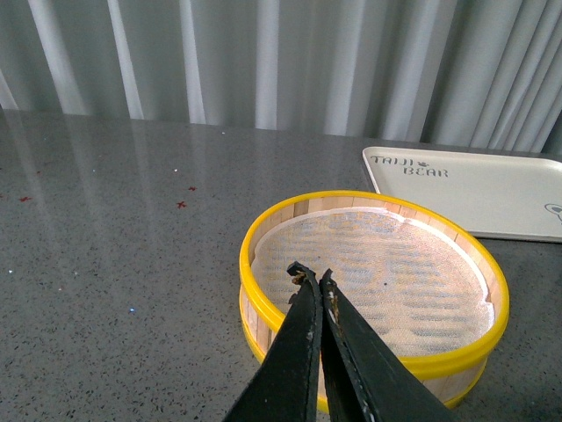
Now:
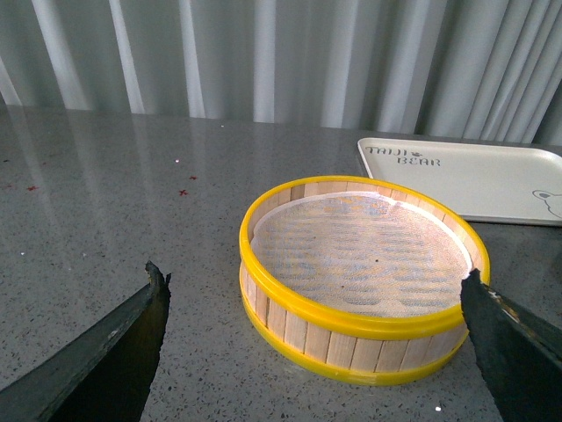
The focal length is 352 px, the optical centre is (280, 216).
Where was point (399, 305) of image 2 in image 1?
[410, 335]
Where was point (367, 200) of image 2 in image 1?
[374, 217]
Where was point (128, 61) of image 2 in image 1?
[127, 66]
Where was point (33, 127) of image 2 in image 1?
[29, 132]
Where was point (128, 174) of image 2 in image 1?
[125, 184]
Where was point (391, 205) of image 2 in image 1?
[399, 222]
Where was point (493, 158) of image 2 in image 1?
[501, 169]
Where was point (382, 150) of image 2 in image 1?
[387, 160]
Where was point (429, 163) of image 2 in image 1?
[437, 173]
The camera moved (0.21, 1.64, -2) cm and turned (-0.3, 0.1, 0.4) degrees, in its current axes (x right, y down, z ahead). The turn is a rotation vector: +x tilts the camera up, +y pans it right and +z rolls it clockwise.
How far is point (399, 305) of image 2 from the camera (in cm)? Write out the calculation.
Match in image 1: (410, 335)
Lens distortion: small
With the camera's turn undone = (410, 335) rotated by (0.3, -0.1, -0.4) degrees = (410, 332)
Parallax in y = 332 - 305 = 27 px
Pixels from centre = 332 - 216 = 116 px
Depth = (focal length · move down - pixels from centre · move ahead) / parallax = (352 · 1.64 - 116 · (-2)) / 27 = (577.28 - (-232)) / 27 = 809.28 / 27 = 30.0 cm
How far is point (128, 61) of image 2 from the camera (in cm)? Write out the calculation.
Match in image 1: (127, 66)
Lens distortion: small
With the camera's turn undone = (127, 66) rotated by (0.3, -0.1, -0.4) degrees = (125, 65)
Parallax in y = 65 - 61 = 4 px, too small to triangulate
Estimated depth ≈ 72.0 cm
